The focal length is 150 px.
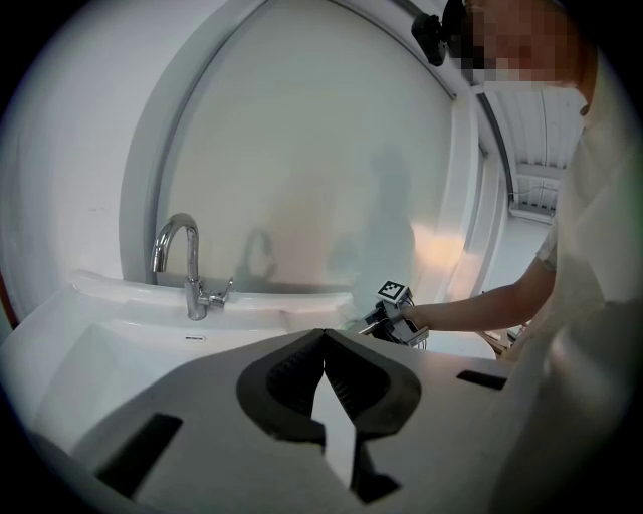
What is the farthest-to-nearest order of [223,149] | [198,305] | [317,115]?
[317,115] → [223,149] → [198,305]

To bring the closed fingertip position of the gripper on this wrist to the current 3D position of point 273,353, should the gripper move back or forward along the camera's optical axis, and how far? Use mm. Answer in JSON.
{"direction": "back", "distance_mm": 40}

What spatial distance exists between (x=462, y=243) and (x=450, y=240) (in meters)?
0.10

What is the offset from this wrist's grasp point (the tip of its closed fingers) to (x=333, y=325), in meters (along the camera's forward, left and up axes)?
(0.353, -0.029, -0.172)

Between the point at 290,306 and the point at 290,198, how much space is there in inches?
14.80

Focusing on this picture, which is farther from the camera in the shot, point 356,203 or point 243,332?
point 356,203

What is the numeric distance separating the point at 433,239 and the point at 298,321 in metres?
1.10

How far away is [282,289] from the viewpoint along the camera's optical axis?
606mm

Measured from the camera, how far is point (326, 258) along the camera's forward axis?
0.65 metres

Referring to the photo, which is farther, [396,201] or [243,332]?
[396,201]

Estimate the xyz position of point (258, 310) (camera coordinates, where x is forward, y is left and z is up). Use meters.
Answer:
(0.416, 0.186, -0.162)

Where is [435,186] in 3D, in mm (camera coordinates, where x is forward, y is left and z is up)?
(839, -781, 482)

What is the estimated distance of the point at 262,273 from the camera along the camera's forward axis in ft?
1.82

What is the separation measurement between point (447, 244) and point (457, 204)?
12.07 inches

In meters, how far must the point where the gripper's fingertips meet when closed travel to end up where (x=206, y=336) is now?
0.36

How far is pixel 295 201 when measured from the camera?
0.53 m

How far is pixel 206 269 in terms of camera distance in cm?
46.3

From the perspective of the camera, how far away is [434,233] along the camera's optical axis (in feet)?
3.17

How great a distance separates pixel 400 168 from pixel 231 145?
769 mm

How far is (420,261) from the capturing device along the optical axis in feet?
3.20

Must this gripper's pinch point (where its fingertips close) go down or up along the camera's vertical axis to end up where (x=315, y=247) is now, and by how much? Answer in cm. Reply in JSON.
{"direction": "up", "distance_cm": 9.0}

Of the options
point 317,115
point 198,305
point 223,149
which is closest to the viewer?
point 198,305

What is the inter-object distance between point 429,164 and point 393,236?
0.57m

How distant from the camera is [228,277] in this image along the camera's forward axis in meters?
0.50

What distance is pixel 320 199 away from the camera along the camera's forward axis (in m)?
0.56

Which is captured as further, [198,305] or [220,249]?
[220,249]

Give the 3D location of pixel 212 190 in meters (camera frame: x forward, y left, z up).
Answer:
(0.408, 0.354, 0.216)
